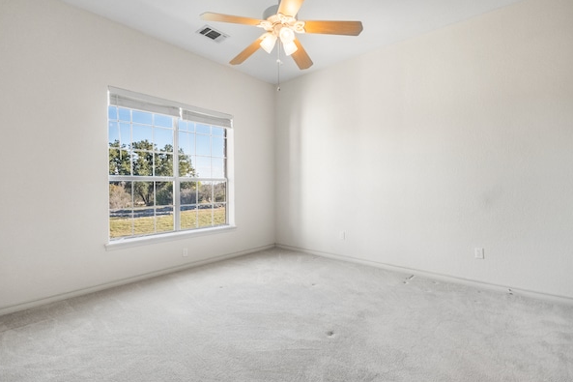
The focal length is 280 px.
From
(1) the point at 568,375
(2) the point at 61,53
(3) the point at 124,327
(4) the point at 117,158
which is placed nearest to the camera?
(1) the point at 568,375

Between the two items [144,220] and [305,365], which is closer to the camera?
[305,365]

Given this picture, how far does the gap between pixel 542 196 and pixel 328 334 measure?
97.9 inches

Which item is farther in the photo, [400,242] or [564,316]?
[400,242]

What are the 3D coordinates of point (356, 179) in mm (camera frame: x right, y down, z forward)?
(1006, -169, 4027)

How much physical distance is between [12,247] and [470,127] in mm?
4687

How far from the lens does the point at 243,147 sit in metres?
4.47

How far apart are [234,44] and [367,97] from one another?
6.32 feet

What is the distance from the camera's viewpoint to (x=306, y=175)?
459 cm

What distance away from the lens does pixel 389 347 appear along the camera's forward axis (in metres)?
1.94

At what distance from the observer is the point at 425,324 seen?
226cm

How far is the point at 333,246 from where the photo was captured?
14.0 feet

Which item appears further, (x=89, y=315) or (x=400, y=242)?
(x=400, y=242)

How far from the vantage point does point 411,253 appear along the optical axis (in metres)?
3.55

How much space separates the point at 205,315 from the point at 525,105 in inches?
145

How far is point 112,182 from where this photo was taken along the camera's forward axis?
3.18m

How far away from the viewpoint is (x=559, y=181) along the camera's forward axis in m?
2.67

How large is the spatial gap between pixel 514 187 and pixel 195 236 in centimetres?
377

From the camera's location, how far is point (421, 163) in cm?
345

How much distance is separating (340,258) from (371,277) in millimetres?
808

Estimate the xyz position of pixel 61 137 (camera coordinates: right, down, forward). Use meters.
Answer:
(-2.22, -0.52, 2.68)

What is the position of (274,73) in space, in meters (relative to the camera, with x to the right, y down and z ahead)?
(-0.19, -1.91, 4.50)

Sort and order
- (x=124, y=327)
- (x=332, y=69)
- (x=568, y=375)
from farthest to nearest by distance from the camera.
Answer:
(x=332, y=69), (x=124, y=327), (x=568, y=375)
